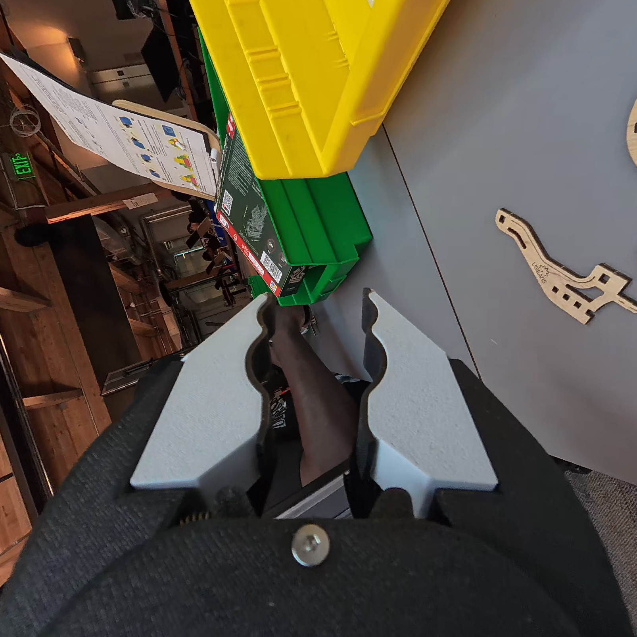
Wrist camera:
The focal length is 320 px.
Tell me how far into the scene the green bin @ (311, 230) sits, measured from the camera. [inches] Approximately 13.1in.
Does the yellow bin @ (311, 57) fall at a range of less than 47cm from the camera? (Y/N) Y.
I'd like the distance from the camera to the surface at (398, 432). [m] Approximately 0.072m.
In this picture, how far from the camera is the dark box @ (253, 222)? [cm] Approximately 46.0cm.
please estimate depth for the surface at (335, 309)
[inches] Approximately 23.7in.
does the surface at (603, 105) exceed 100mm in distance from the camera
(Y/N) Y.
